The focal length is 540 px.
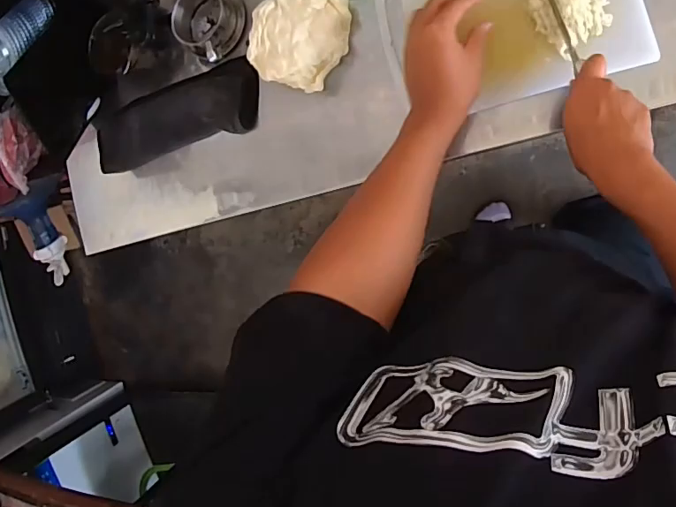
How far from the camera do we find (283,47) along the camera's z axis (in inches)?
22.42

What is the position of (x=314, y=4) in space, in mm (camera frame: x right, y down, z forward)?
(-39, -270, 565)

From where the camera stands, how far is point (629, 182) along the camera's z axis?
0.414 meters

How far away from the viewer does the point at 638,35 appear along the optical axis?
0.498 metres

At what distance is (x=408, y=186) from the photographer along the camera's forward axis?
476 millimetres

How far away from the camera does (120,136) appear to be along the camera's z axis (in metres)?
0.695

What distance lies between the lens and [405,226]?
46.4 centimetres

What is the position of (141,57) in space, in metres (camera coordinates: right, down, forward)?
(-0.276, -0.235, 0.657)

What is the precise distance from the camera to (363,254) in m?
0.442

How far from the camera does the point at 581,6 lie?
0.508 m

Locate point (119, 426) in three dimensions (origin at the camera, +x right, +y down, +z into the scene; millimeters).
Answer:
(-770, 586, 1660)

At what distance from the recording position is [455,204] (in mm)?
1317

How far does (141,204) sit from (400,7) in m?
0.428

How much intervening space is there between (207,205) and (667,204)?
20.93 inches
